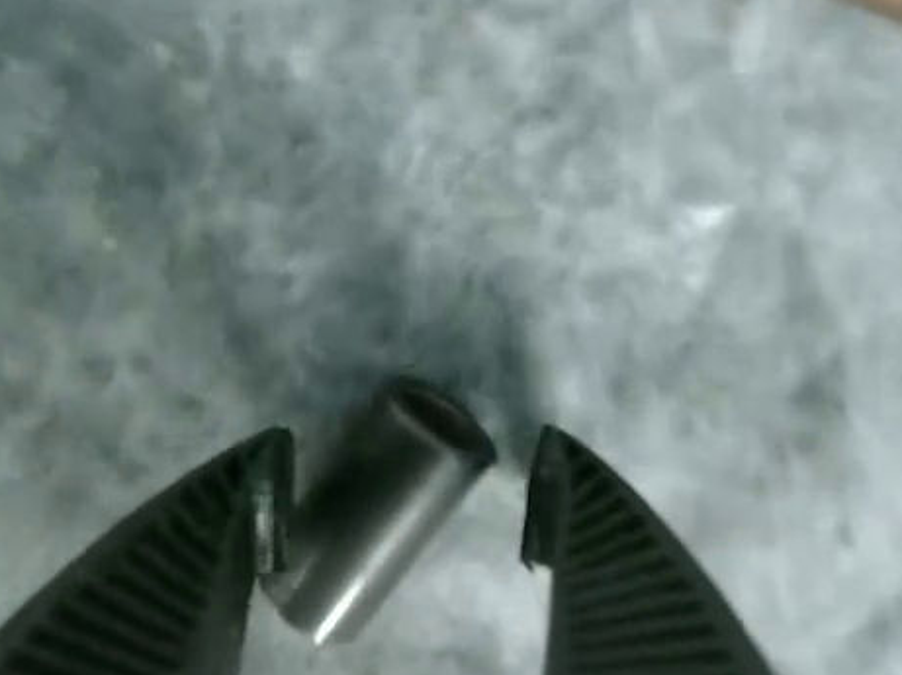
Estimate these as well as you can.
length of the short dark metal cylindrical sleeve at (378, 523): 0.036 m
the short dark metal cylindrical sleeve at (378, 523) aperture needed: 0.016 m
